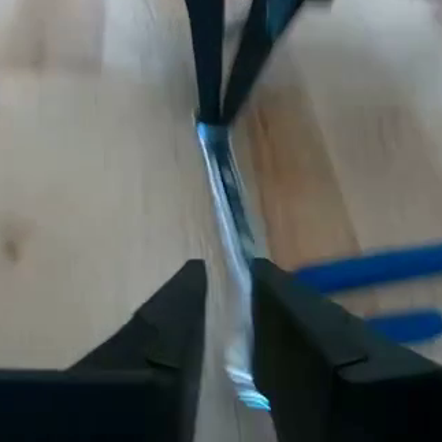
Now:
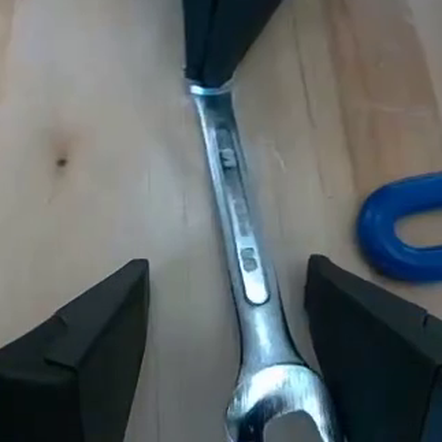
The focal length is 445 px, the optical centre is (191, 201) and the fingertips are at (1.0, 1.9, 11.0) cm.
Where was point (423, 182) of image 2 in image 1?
[333, 264]
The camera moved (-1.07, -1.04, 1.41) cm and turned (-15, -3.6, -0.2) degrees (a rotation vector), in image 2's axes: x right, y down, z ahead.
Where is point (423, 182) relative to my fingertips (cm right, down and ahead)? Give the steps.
Match in image 1: (333, 264)
Lens distortion: small
Corrected for the turn = (333, 264) rotated by (15, 3.6, 0.2) degrees = (364, 147)
Parallax in x = 364 - 423 = -59 px
Pixels from centre = 364 - 191 = 173 px
Depth = (focal length * move right - pixels from centre * move ahead) / parallax = (445 * (-1.07) - 173 * 1.41) / (-59) = (-476.15 - 243.93) / (-59) = -720.08 / (-59) = 12.2 cm
Right of the camera = (x - centre x) * depth / focal length = (423 - 191) * 12.2 / 445 = 6.4 cm
Down from the camera = (y - centre y) * depth / focal length = (182 - 201) * 12.2 / 445 = -0.5 cm
Offset = (right, down, depth) - fingertips = (6.4, -0.5, 12.2) - (1.0, 1.9, 11.0) = (5.4, -2.4, 1.2) cm
Between the fingers? no
